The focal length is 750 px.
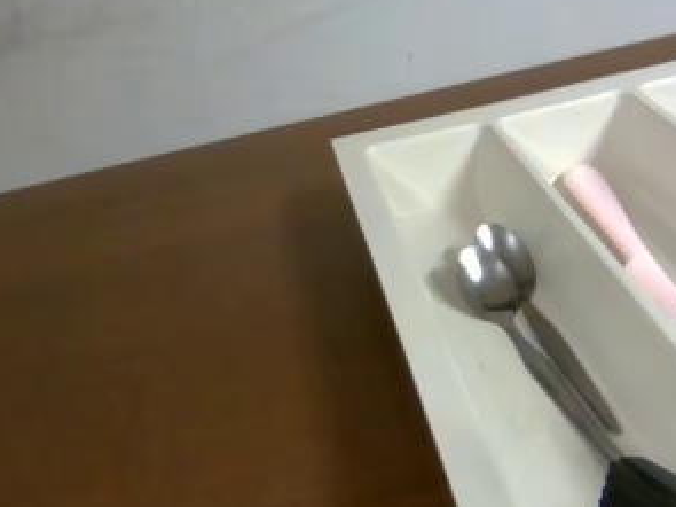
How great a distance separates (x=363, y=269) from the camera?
42.9 cm

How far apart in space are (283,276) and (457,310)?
0.347 ft

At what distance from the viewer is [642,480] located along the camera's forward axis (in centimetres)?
9.2

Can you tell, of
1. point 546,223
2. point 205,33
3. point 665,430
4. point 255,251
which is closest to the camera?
point 665,430

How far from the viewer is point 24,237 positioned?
53.6cm

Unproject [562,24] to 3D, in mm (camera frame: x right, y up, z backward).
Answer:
(179, 185, -619)

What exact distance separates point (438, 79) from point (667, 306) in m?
0.324

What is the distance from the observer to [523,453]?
0.306 m

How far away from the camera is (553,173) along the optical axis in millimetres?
466

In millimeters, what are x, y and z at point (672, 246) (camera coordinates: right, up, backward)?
(168, 4, -398)

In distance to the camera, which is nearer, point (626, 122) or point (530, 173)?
point (530, 173)

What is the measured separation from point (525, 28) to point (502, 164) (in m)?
0.237

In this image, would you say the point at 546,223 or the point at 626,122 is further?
the point at 626,122

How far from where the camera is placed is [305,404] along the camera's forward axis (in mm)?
347

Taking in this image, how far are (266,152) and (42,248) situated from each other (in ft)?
0.612

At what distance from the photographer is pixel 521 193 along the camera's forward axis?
0.404 m

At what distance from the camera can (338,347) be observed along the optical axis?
37.7 centimetres

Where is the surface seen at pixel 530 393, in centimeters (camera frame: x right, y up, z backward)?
(8.2, -6.0, -33.3)

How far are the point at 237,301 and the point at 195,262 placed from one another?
0.183ft

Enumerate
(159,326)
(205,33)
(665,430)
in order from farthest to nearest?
(205,33) → (159,326) → (665,430)

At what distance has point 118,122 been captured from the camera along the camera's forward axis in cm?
60.0

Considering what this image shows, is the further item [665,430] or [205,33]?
[205,33]

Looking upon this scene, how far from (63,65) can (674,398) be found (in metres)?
0.488
